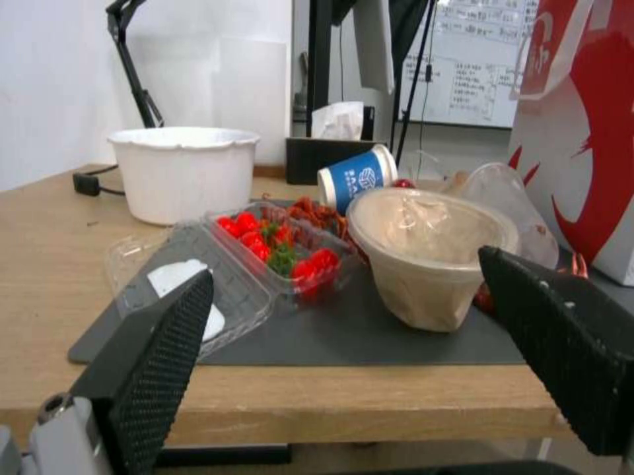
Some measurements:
**Question:** Which sits in front relative to the camera, point (x=428, y=136) or point (x=70, y=415)?
**Answer:** Point (x=70, y=415).

**Question:** Estimate how far from the lens point (x=313, y=361) is. Measure in centimetres.
**Answer:** About 23.5 cm.

**Question:** Between point (x=570, y=309) and point (x=413, y=26), which is at greater depth?
**Answer:** Point (x=413, y=26).

**Question:** Determine the distance from point (x=428, y=136) to point (x=413, y=26). Measure in centimetres.
**Answer:** About 172.0 cm.

**Question:** Find the depth of point (x=387, y=24). Measure in centimetres.
**Answer:** About 119.0 cm.

**Question:** Estimate the real-world distance between point (x=153, y=402) and point (x=70, y=415). Measure in centimetres.
**Answer:** About 2.1 cm.

**Question:** What is the direct line distance between point (x=570, y=309) and point (x=313, y=361)? Measure in centimetres.
**Answer:** About 17.7 cm.

**Question:** Guess how far point (x=153, y=402) is from the lens. Measure in centimetres.
**Answer:** About 8.2 cm.

